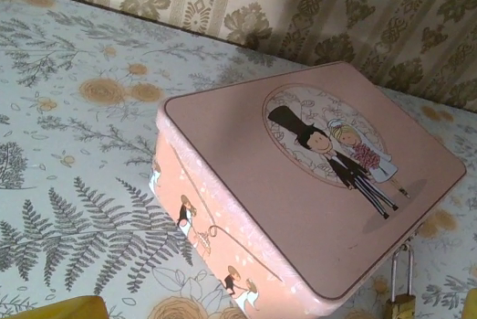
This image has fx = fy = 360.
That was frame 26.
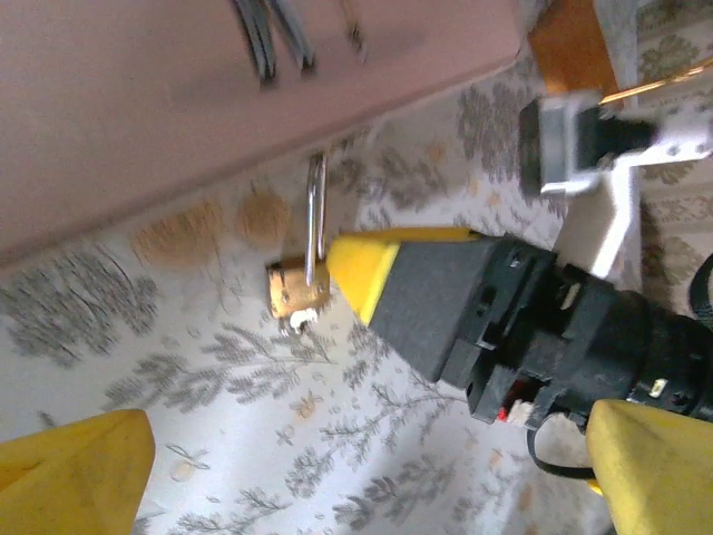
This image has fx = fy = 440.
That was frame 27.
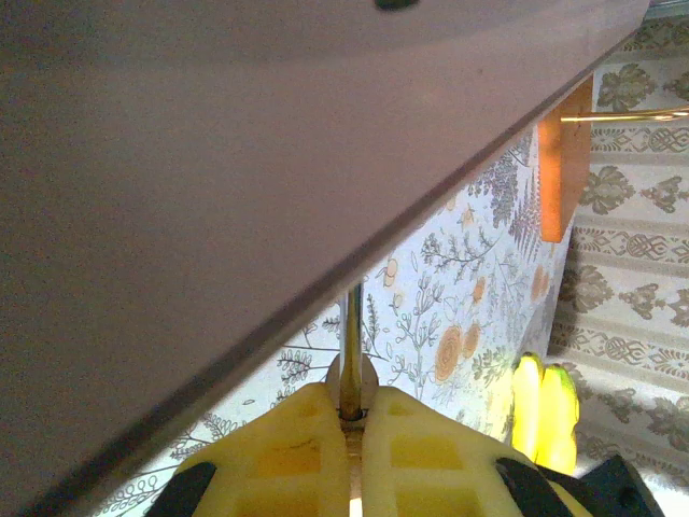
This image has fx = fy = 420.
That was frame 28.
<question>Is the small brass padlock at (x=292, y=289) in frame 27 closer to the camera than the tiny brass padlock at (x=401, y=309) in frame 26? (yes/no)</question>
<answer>Yes</answer>
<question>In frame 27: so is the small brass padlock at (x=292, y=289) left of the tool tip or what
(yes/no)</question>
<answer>Yes</answer>
